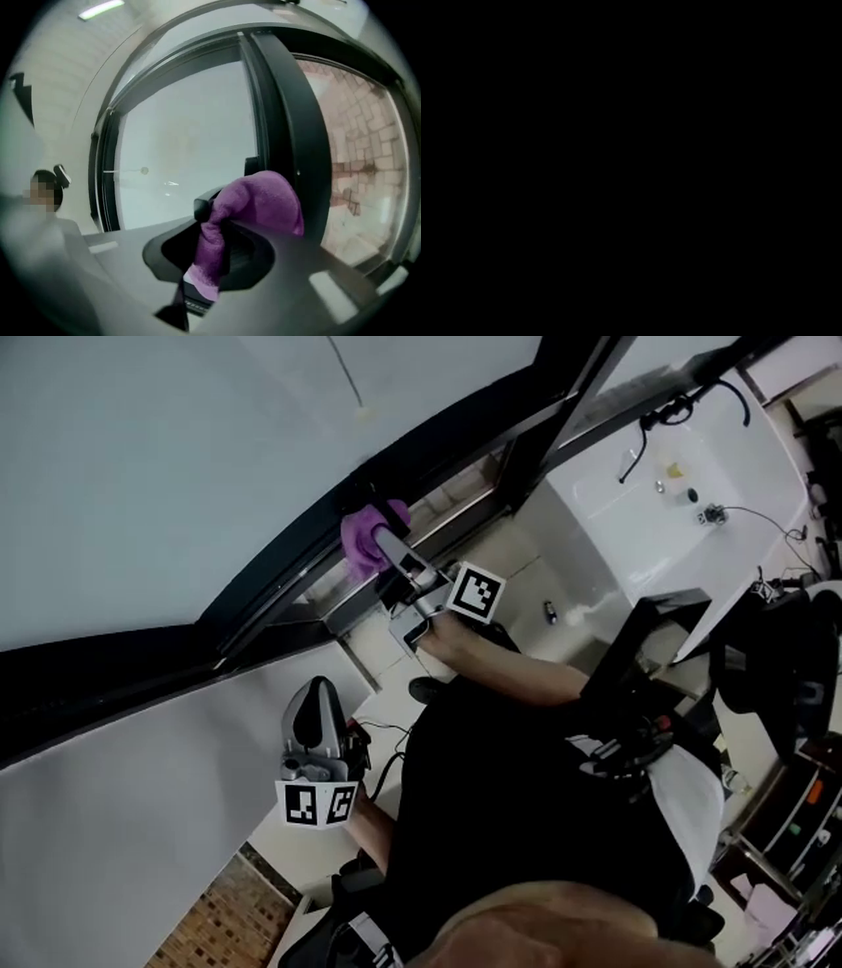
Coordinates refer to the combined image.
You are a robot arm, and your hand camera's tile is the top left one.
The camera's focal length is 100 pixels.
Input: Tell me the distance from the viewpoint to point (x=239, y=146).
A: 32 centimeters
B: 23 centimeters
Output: B
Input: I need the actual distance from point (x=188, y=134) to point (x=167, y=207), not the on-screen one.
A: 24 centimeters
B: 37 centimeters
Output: A
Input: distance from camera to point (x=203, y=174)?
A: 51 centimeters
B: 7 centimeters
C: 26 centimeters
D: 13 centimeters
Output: C
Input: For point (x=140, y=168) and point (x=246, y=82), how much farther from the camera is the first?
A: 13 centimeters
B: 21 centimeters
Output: A
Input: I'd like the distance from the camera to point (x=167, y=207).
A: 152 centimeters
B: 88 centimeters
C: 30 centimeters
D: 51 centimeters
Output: C
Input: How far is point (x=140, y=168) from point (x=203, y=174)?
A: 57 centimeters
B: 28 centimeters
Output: B
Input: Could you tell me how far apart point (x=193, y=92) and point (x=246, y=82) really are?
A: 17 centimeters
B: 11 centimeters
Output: A
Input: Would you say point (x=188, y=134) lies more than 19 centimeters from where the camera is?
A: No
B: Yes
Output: B
